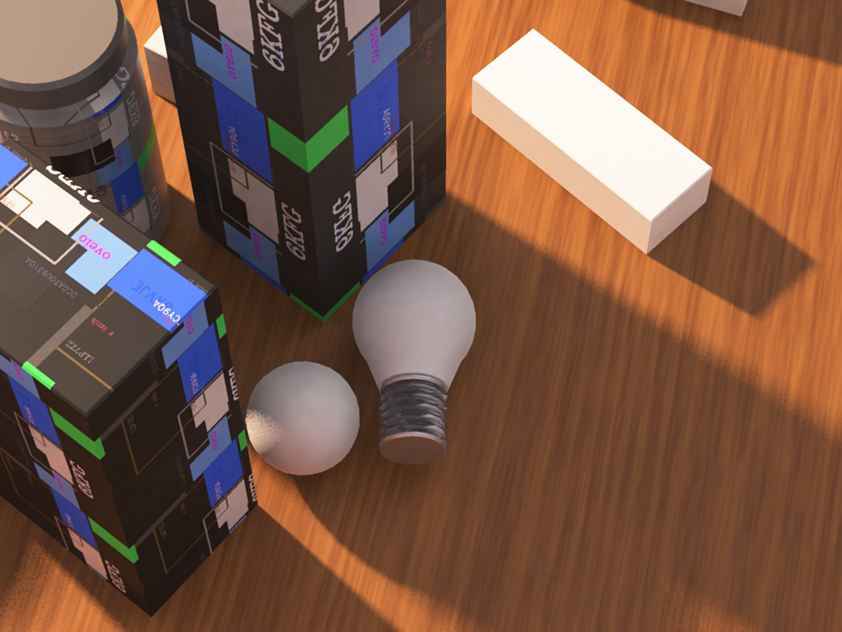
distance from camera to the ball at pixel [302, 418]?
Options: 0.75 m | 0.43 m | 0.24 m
0.75 m
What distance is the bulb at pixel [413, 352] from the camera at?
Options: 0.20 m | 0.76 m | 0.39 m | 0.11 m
0.76 m
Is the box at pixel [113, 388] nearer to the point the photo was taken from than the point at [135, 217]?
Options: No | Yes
Yes
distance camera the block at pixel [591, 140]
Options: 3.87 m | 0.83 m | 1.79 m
0.83 m
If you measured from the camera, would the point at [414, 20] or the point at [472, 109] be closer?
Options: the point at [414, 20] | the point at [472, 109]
the point at [414, 20]
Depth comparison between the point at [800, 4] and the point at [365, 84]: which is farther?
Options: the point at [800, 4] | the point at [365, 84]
the point at [800, 4]
